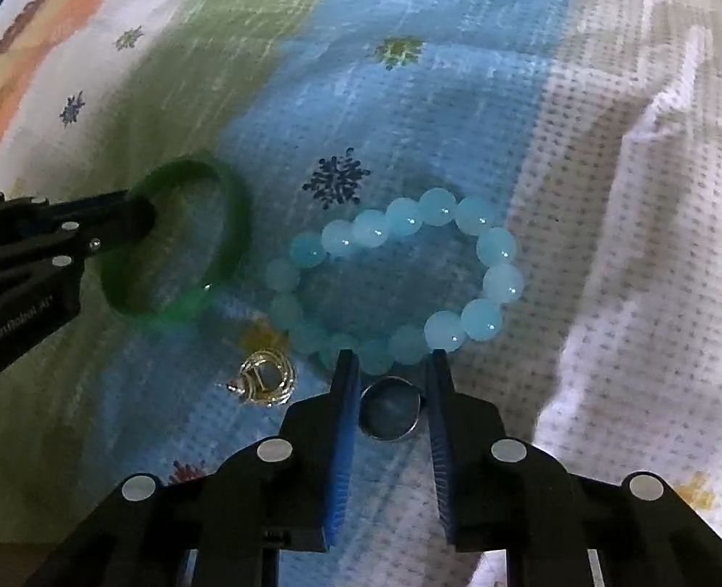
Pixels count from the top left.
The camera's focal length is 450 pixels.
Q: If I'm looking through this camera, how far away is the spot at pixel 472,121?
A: Somewhere near 13.6 cm.
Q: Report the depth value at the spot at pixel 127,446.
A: Somewhere near 14.0 cm.
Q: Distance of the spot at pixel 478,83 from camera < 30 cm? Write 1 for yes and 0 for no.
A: 1
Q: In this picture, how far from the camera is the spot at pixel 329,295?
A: It's roughly 13.6 cm from the lens.
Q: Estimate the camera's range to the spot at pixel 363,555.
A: Roughly 11.1 cm.
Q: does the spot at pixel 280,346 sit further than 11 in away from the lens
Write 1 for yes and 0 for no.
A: 0
